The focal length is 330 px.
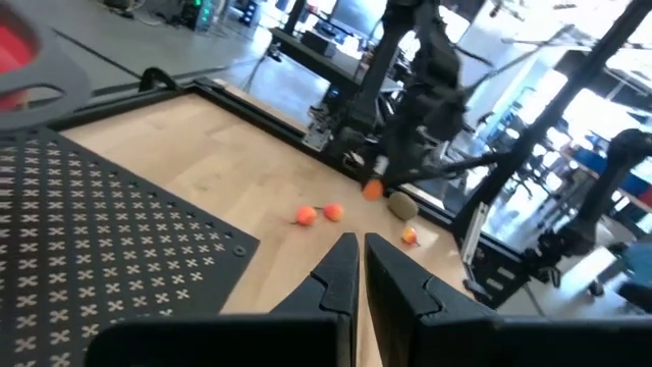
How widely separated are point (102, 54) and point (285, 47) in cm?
232.3

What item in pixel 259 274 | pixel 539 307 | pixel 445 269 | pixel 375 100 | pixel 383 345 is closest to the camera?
pixel 383 345

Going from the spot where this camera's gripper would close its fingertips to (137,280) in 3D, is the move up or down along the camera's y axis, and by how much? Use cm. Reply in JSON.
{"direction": "down", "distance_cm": 3.3}

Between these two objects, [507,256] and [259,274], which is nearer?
[259,274]

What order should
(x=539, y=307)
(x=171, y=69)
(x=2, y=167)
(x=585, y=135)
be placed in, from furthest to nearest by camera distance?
(x=585, y=135) → (x=171, y=69) → (x=539, y=307) → (x=2, y=167)

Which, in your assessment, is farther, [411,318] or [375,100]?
[375,100]

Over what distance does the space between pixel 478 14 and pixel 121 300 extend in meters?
5.575

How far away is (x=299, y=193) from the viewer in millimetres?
631

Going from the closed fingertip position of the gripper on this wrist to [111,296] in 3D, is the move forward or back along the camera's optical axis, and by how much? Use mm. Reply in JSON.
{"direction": "forward", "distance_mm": 59}

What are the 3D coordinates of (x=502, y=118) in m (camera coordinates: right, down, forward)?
(2.367, -0.925, 4.455)

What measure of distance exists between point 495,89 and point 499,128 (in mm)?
538

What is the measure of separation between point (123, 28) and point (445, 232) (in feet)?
12.961

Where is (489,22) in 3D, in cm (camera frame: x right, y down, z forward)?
(226.7, -230.8, 460.2)

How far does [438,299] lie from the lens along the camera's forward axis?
0.208ft

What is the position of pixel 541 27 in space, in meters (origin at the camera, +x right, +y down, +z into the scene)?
(2.840, -2.131, 4.350)

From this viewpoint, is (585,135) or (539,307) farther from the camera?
(585,135)

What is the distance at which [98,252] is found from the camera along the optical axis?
18.6 cm

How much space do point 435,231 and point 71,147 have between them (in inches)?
28.05

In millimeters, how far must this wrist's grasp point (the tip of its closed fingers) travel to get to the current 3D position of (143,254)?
154

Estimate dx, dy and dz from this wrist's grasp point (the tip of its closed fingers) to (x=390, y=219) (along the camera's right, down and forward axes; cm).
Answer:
(12.6, 5.3, 61.6)

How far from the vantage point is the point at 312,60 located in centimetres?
119.6

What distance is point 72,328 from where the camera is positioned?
0.488ft

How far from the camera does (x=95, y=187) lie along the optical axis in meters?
0.224

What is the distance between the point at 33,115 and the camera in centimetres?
13.6

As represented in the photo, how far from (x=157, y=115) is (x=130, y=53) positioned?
2.987 meters

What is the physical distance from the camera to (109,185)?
0.232 meters

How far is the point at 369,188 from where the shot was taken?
62.9cm
